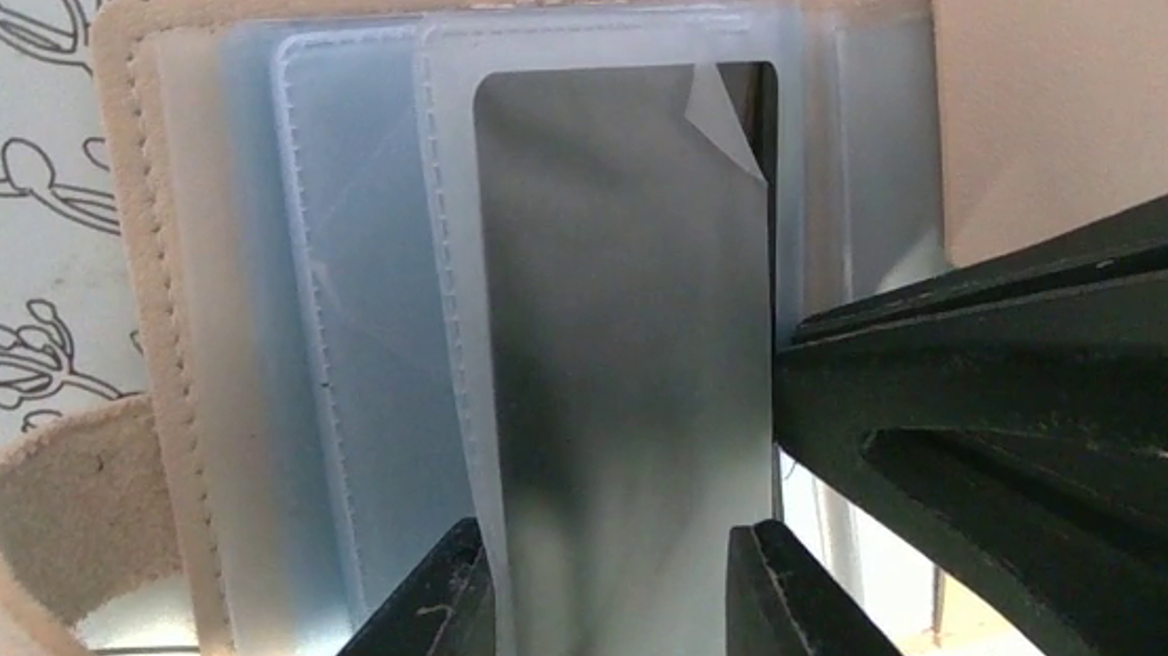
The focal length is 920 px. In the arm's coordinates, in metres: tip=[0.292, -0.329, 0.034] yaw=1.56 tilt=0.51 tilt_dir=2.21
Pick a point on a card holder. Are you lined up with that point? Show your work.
Card holder: pixel (1086, 87)
Going straight down, the gripper lands at: (583, 520)
Gap right in the picture ≈ 0.079 m
Gap up in the picture ≈ 0.050 m
Picture right, in the arm's axes = (cos(yaw), sin(yaw)) = (cos(1.56), sin(1.56)) = (0.011, 1.000)
Picture up, in the arm's axes = (-sin(yaw), cos(yaw)) = (-1.000, 0.011)
Move = gap right × picture right + gap up × picture up = 0.079 × (0.011, 1.000) + 0.050 × (-1.000, 0.011) = (-0.049, 0.080) m
New position = tip + move = (0.292, -0.329) + (-0.049, 0.080) = (0.243, -0.249) m
Distance to move = √((-0.049)² + 0.080²) = 0.094 m
Lined up (within 0.02 m)? 0.094 ≥ 0.02, so no
